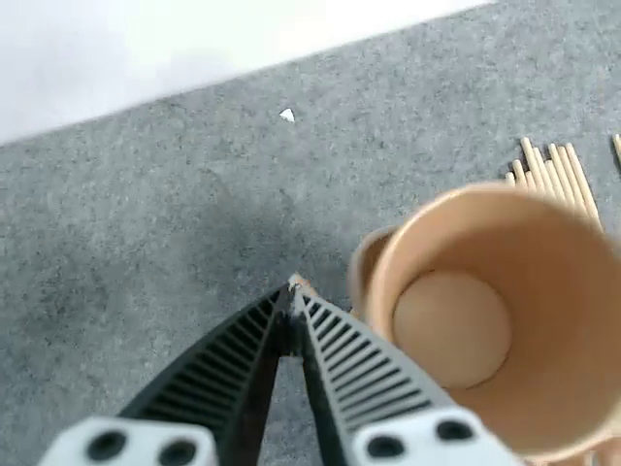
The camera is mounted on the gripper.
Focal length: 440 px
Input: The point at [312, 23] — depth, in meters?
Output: 0.338 meters
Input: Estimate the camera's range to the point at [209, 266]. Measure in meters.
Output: 0.314 meters
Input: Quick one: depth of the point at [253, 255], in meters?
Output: 0.314 meters
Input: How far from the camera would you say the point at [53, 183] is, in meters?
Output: 0.343 meters
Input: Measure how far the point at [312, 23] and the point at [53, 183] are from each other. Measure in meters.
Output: 0.236 meters
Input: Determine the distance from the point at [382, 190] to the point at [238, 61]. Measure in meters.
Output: 0.154 meters
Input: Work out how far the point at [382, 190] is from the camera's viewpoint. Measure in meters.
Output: 0.319 meters
